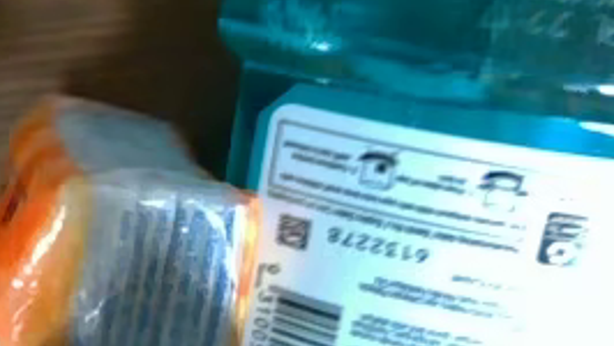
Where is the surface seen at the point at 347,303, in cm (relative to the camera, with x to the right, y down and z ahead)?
(0.5, 1.6, 10.0)

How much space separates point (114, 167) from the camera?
0.294ft

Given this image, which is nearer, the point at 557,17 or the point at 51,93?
the point at 557,17

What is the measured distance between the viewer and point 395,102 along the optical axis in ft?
0.310

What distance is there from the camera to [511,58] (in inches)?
3.68

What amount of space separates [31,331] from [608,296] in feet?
0.237

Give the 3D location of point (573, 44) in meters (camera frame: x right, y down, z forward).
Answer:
(0.030, -0.015, 0.094)

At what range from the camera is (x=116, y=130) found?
10.7 centimetres

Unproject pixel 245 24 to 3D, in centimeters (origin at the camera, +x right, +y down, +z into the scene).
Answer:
(-0.8, -1.9, 9.3)

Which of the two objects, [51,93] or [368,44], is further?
[51,93]

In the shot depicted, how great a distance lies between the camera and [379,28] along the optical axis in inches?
3.62

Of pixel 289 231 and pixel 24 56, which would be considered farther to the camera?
pixel 24 56

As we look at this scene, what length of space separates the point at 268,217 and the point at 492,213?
1.07 inches

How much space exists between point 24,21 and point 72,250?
5.3 cm

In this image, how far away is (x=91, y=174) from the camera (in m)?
0.087

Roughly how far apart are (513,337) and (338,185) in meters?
0.030

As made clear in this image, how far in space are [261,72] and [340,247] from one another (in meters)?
0.024

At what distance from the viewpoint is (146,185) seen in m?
0.087

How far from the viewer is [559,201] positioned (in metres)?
0.100

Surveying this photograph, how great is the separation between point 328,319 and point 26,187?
43mm

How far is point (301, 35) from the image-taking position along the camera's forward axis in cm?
9.2
